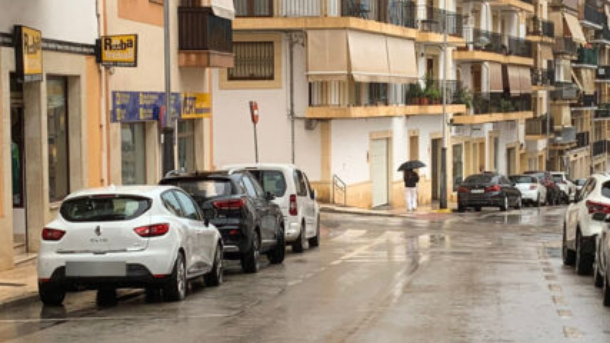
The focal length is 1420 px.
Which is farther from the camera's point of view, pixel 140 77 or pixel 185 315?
pixel 140 77

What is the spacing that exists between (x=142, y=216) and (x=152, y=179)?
48.9ft

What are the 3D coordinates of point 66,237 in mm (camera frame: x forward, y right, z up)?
(17886, -3013, -839)

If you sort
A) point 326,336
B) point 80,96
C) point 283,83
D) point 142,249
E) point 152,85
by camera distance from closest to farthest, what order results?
point 326,336 → point 142,249 → point 80,96 → point 152,85 → point 283,83

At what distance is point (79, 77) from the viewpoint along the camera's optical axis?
27.9 meters

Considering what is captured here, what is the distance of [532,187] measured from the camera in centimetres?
6174

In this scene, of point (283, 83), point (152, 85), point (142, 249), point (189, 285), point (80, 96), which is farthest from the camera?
point (283, 83)

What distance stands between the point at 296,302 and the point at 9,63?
8394mm

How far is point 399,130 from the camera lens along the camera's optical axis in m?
59.5

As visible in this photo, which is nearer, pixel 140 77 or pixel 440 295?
pixel 440 295

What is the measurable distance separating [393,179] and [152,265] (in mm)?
41009

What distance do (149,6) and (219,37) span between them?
4.59 m

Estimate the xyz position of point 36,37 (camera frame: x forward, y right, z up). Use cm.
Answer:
(2488, -469, 233)

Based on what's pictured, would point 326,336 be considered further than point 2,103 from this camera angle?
No

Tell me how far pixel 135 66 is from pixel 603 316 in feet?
49.9

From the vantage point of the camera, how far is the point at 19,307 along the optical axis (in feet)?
61.1

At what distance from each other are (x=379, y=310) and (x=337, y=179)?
34.4 metres

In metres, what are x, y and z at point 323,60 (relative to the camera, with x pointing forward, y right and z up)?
(49.92, 0.65, 3.89)

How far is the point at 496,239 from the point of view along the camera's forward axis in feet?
113

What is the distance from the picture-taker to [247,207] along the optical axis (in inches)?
909

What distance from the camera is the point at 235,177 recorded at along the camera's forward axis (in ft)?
77.1

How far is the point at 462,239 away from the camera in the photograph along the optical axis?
34.3 meters

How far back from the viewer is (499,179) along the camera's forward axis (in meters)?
55.7
